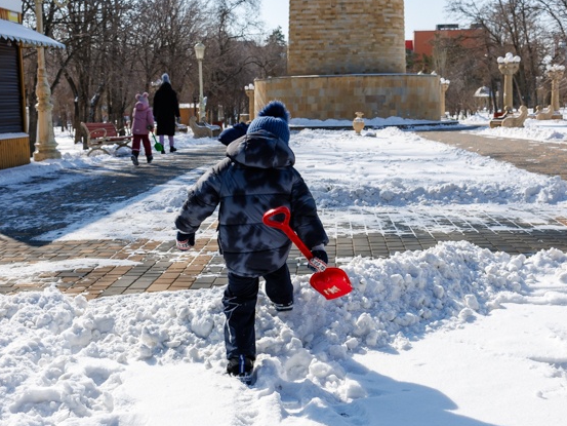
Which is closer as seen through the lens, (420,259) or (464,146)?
(420,259)

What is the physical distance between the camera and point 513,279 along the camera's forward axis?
207 inches

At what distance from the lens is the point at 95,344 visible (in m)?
4.01

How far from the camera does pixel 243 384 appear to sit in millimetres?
3609

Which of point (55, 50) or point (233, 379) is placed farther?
point (55, 50)

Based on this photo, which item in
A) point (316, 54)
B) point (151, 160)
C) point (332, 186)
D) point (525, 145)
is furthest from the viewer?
point (316, 54)

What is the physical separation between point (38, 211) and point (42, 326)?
5.50 meters

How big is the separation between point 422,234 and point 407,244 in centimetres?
60

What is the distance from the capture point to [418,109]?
36.5 metres

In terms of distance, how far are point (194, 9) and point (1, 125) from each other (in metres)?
26.1

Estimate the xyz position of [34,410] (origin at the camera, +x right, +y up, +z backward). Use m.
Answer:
(-1.12, -0.89, -3.17)

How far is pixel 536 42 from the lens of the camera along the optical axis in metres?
52.7

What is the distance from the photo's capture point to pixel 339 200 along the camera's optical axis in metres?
9.55

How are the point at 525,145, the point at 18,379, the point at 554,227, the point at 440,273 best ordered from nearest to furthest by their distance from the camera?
the point at 18,379
the point at 440,273
the point at 554,227
the point at 525,145

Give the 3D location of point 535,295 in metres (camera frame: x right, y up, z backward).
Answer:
(1.77, -0.58, -5.04)

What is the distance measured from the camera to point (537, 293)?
16.7 feet

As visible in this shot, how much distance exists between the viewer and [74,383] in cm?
342

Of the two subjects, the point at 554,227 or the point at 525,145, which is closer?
the point at 554,227

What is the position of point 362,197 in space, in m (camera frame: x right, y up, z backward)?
(1.07, 0.21, -9.66)

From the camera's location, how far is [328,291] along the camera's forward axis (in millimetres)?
3732

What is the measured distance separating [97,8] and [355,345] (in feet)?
86.1

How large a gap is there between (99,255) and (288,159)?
3.50 meters

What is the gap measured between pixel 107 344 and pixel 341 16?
116ft
